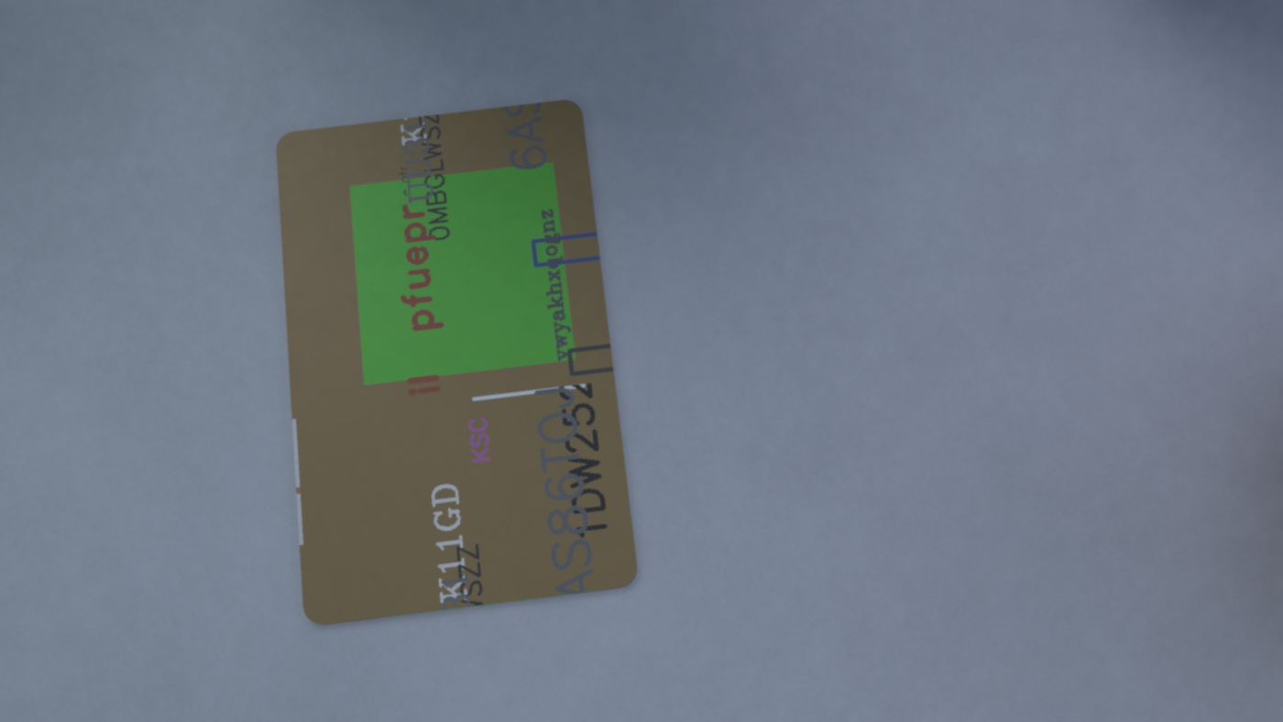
the depth at the card at column 450, row 365? Roughly is fine. Say it as you would aloud.

Twenty-three centimetres

How far off is the point at column 1134, row 619 from the card at column 450, row 365? Roughly is fine. Say it as you would aloud.

Twelve centimetres

what is distance of the point at column 323, row 405 to the camera
Roughly is fine. Say it as you would aloud.

Twenty-three centimetres

Calculate the distance from the point at column 478, row 273 to the point at column 361, row 228. Roughly is fine. Say it as you would aloud.

Two centimetres

Tell me the distance from the viewpoint to the point at column 1134, row 619. Roughly is fine. Say it as you would aloud.

Twenty-two centimetres

Measure the straight-line distance from the point at column 1048, row 397 to the point at column 323, row 405. Roughly is fine. Say it as you would aloud.

Twelve centimetres

From the camera, how far is the point at column 507, row 282? Roughly is fine. Say it as you would aloud.

Twenty-four centimetres

